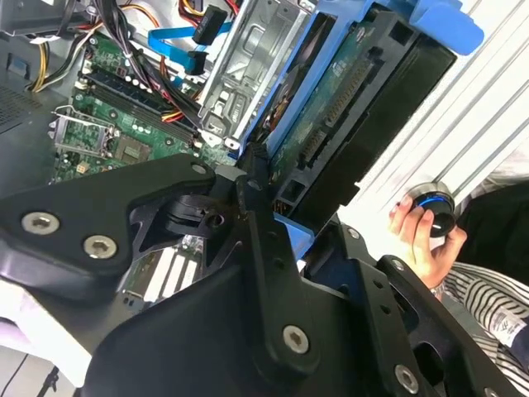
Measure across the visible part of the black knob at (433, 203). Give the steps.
Physical span ≈ 7.5 cm
Endpoints: (422, 183), (449, 231)
Span in the image = √((449 − 422)² + (231 − 183)²) = 55 px
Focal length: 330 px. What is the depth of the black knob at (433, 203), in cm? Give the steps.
Depth = focal length × physical span ÷ span in the image = 330 × 7.5 ÷ 55 = 45.0 cm
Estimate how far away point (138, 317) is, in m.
0.061
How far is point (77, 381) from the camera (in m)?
0.060
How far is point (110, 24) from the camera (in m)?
0.294
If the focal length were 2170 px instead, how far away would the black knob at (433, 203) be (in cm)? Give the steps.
Depth = focal length × physical span ÷ span in the image = 2170 × 7.5 ÷ 55 = 295.9 cm
